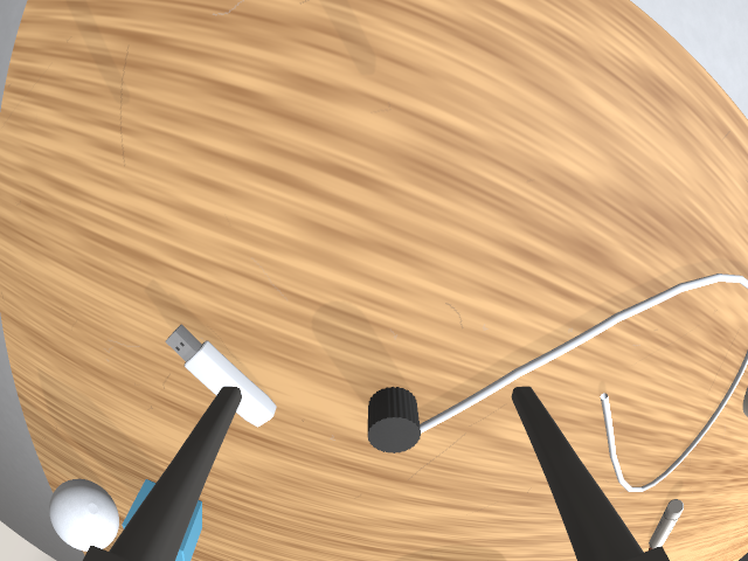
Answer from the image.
(1) Which side would I find the bulb on relative to my fingers, left or right?
Solution: left
(2) Which side would I find the marker on relative to my fingers, left or right?
Solution: right
(3) Which side would I find the plug on relative to my fingers, left or right?
Solution: left
(4) Which side would I find point (634, 513) on relative to my fingers, left or right?
Solution: right
(5) Which side would I find point (310, 352) on relative to my fingers, left or right?
Solution: left
